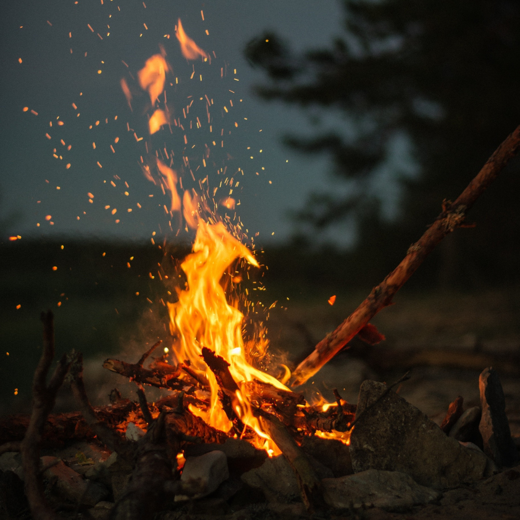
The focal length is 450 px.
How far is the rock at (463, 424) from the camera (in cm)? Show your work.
Edge pixels: (478, 406), (478, 445)
Real size ~ 27.8 cm
Size in the image = 445 - 406 = 39 px
Distance from the camera = focal length * real size / size in the image = 450 * 27.8 / 39 = 320.8 cm
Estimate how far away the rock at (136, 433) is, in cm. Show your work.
Edge pixels: (127, 425), (143, 436)
Real size ~ 12.3 cm
Size in the image = sqrt((143 - 127)**2 + (436 - 425)**2) = 19 px
Distance from the camera = focal length * real size / size in the image = 450 * 12.3 / 19 = 291.3 cm
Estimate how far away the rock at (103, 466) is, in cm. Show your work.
Edge pixels: (84, 476), (117, 454)
Real size ~ 23.0 cm
Size in the image = sqrt((117 - 84)**2 + (476 - 454)**2) = 40 px
Distance from the camera = focal length * real size / size in the image = 450 * 23.0 / 40 = 258.8 cm
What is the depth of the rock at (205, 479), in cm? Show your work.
Edge pixels: (180, 475), (229, 475)
Real size ~ 25.5 cm
Size in the image = 229 - 180 = 49 px
Distance from the camera = focal length * real size / size in the image = 450 * 25.5 / 49 = 234.2 cm
